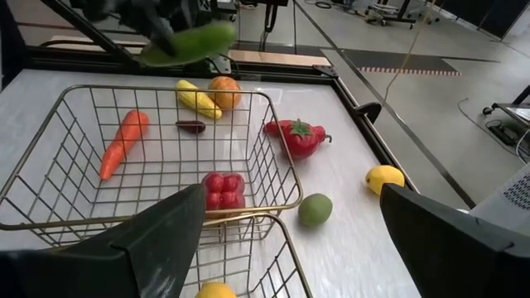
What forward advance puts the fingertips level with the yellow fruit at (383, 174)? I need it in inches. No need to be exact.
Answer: 12 inches
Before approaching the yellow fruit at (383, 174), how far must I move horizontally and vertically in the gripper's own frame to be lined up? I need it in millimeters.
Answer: right 183 millimeters and down 142 millimeters
